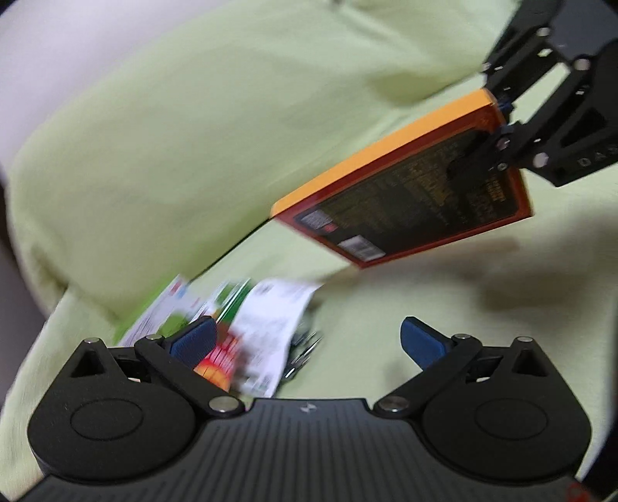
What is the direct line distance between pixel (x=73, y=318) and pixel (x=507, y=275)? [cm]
Somewhere around 62.5 cm.

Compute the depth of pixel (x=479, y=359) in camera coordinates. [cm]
I'd estimate 7.7 cm.

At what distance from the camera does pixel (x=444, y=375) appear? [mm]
About 70 mm from the camera.

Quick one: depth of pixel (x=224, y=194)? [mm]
That's 458 mm.

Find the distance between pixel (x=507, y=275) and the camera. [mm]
Roughly 174 mm from the viewpoint.

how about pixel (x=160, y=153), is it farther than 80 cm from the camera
No.

